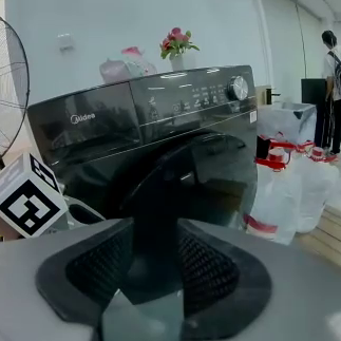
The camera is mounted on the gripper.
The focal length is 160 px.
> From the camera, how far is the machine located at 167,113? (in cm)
The camera is 31.3 centimeters from the machine located at 167,113.
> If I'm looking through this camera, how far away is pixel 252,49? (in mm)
It's 1242 millimeters away.
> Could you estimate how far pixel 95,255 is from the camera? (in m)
Depth: 0.077 meters.
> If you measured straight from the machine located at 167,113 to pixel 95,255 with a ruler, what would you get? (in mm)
About 289 millimeters.
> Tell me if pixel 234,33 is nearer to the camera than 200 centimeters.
Yes.
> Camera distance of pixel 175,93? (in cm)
Maybe 30.5 centimeters.
